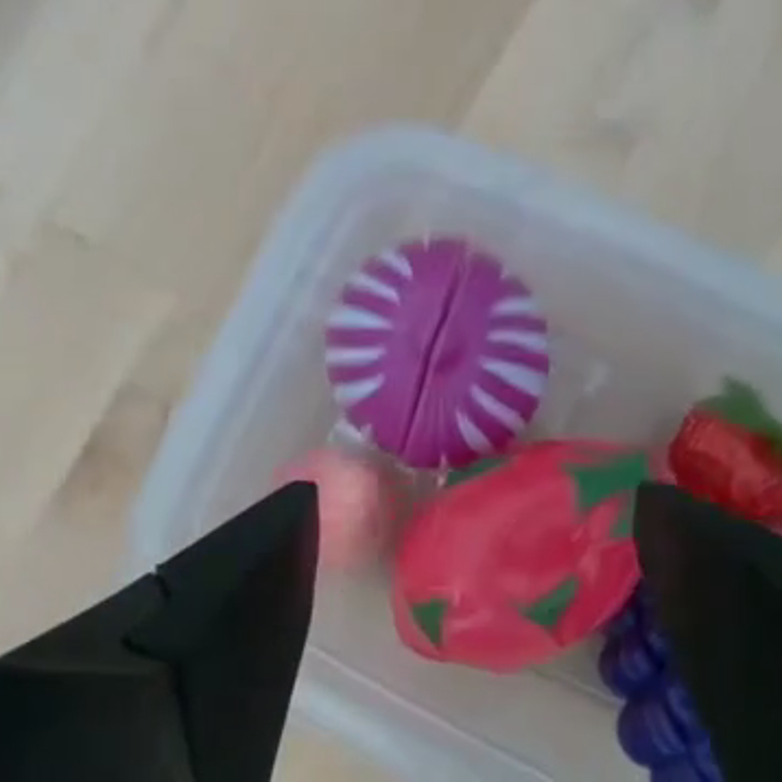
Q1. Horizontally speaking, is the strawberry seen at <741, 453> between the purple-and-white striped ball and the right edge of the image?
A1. Yes

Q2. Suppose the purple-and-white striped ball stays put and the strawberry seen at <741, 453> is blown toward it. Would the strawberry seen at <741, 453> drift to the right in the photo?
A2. No

